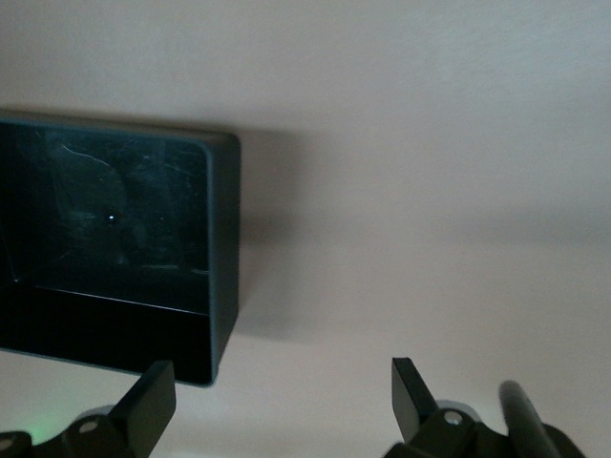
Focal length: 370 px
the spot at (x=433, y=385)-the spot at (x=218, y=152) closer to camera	spot at (x=218, y=152)
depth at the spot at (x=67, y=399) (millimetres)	544
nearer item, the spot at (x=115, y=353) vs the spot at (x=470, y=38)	spot at (x=470, y=38)
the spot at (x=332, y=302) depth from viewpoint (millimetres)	422
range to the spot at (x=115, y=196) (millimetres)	397
